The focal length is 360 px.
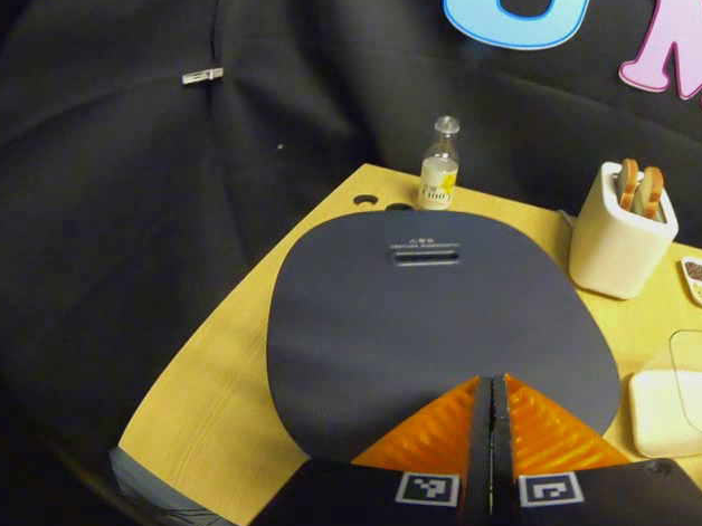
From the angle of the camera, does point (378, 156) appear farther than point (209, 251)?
No

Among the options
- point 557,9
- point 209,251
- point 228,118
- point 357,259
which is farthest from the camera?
point 209,251

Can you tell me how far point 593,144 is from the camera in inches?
21.18

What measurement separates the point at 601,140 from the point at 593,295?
36.2 centimetres

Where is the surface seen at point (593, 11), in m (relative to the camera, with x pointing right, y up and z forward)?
(0.380, 0.518, 0.375)

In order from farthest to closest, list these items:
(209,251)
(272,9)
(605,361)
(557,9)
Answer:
(209,251), (272,9), (557,9), (605,361)

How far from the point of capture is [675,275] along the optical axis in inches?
18.35

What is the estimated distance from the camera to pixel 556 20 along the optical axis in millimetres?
419

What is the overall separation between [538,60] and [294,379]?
0.668m

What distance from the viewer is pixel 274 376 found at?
18.7cm

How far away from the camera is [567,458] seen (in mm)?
75

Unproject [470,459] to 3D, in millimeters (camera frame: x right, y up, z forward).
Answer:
(27, -66, 86)

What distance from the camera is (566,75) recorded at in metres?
0.478

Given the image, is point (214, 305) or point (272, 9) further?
point (214, 305)

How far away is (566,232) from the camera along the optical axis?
581 millimetres

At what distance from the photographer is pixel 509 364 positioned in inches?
6.85

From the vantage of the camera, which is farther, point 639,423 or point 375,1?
point 375,1

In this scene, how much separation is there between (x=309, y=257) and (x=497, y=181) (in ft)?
1.837

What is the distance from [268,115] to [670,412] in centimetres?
94.8

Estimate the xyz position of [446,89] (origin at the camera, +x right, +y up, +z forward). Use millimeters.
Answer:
(160, 374, 590)

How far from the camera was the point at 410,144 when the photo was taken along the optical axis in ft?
2.270

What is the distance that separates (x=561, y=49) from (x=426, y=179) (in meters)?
0.380

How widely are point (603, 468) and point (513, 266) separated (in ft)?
0.625
